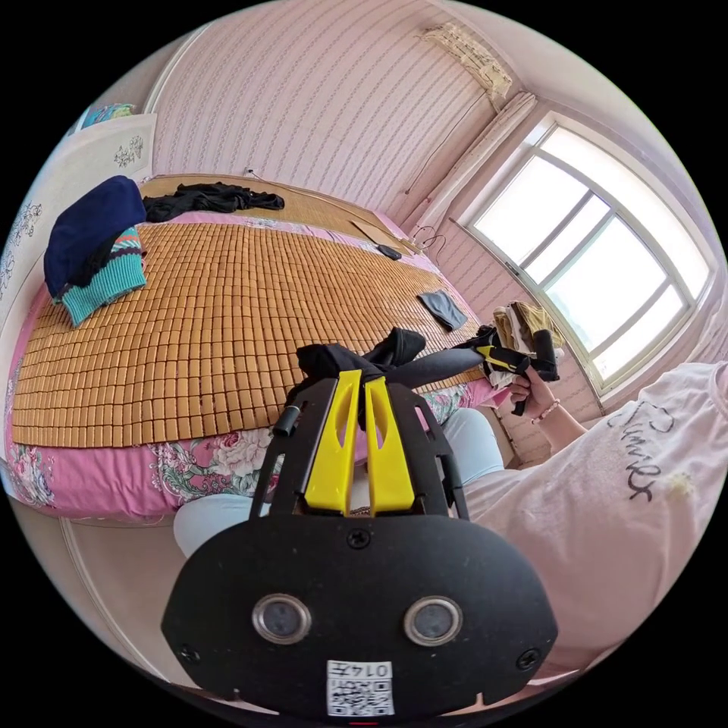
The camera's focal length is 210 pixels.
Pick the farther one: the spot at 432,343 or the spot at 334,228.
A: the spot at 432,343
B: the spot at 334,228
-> B
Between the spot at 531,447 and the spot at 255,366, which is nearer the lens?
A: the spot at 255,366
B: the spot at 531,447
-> A
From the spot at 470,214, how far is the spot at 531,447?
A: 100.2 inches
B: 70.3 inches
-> A
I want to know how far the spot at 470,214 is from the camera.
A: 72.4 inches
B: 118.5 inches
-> A
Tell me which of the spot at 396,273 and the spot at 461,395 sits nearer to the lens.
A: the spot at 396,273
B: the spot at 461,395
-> B
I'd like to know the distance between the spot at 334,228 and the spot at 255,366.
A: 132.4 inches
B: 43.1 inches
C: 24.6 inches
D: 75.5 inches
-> B
